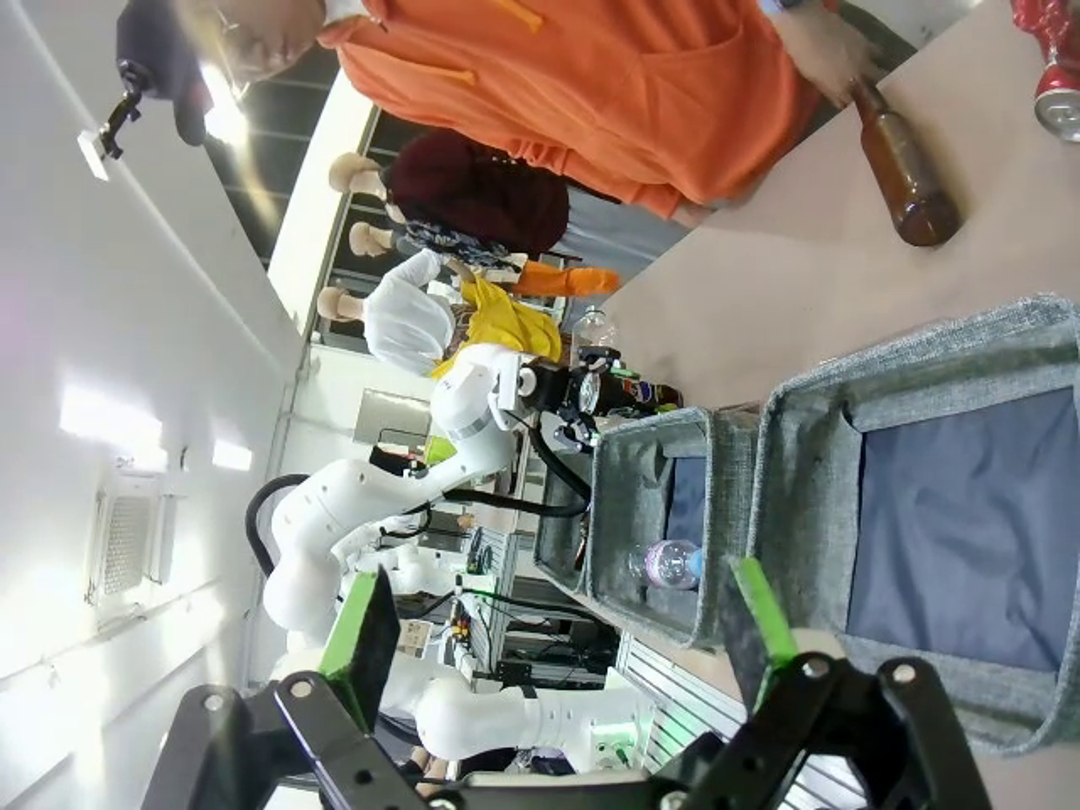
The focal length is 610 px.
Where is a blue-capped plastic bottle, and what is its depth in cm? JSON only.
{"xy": [669, 564], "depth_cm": 64.1}
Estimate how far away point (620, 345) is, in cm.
111.3
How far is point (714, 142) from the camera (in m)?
0.648
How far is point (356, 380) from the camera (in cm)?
548.6
